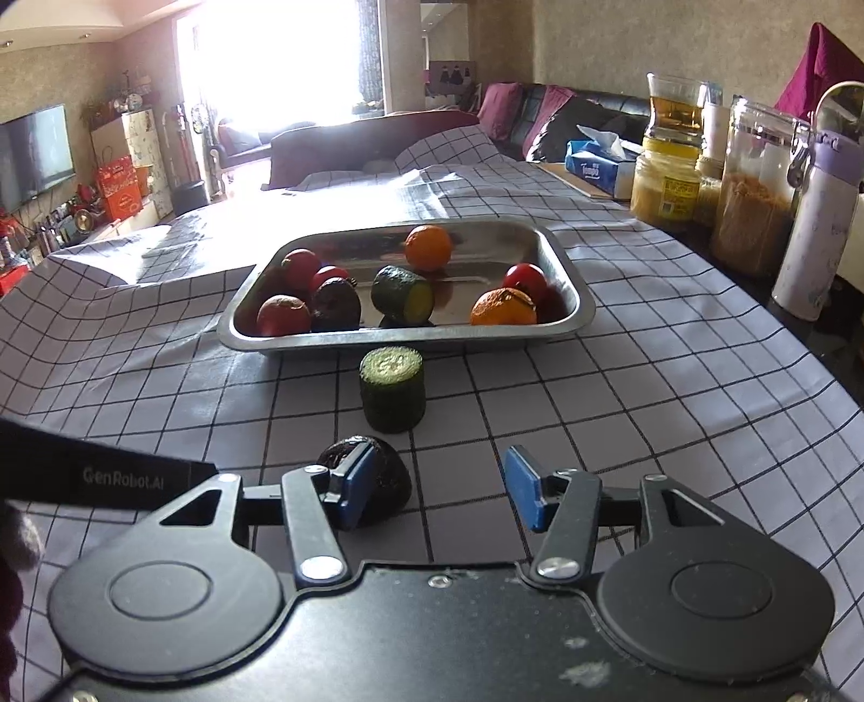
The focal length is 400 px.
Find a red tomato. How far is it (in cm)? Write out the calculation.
Location: (523, 276)
Edges: (508, 270), (547, 291)
Apparent span = √((547 - 508)² + (291 - 270)²) = 44 px
Actual span ≈ 3.1 cm
Distance from the camera = focal length · actual span / apparent span = 400 · 3.1 / 44 = 28.2 cm
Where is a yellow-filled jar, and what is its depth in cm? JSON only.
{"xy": [667, 179], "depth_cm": 37.9}
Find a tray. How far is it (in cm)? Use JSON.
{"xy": [487, 244], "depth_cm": 34.8}
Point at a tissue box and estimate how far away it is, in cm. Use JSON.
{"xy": [586, 159], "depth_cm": 53.6}
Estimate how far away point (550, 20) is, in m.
2.228
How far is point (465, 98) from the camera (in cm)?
345.3
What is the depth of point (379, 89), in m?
3.445
